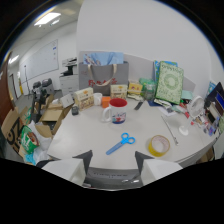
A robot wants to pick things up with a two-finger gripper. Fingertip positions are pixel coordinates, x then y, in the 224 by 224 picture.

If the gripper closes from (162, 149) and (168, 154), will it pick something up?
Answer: Yes

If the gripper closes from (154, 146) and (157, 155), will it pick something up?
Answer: No

